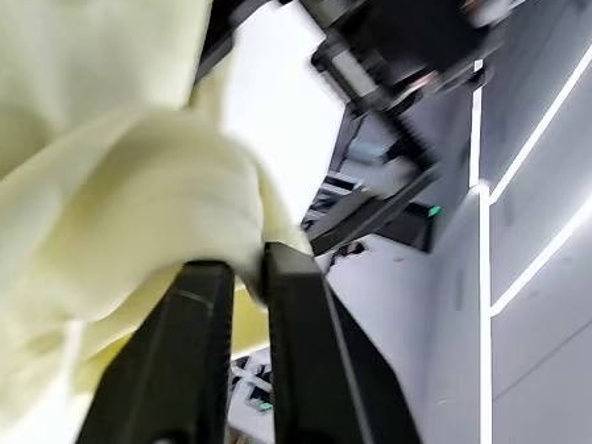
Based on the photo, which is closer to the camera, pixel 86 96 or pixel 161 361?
pixel 161 361

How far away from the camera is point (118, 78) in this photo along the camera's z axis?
0.435ft

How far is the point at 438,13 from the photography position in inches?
5.92

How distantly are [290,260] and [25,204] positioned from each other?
0.230 feet

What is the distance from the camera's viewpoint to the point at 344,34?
16.6 cm

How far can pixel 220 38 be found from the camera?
0.175m

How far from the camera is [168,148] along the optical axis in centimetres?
11.1

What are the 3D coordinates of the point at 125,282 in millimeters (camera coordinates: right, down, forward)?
(-43, 15, 97)

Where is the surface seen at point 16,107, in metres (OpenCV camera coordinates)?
(-0.077, -0.032, 0.104)

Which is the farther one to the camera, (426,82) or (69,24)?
(426,82)

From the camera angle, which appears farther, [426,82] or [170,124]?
[426,82]

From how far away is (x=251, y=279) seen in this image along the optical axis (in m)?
0.088

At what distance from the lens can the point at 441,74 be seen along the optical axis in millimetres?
159

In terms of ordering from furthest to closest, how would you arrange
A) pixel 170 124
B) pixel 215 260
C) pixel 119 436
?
pixel 170 124 → pixel 215 260 → pixel 119 436

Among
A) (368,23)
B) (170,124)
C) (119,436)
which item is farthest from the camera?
(368,23)

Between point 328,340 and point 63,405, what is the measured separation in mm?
121

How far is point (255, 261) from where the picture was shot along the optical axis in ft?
0.297

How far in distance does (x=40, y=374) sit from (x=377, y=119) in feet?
0.547

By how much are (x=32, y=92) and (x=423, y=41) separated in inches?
5.25

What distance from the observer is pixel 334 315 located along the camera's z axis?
0.227 feet

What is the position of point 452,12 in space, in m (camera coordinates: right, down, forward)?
(0.055, -0.074, 0.149)

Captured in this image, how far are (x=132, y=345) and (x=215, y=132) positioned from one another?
7.3 cm

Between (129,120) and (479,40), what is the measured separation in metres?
0.124
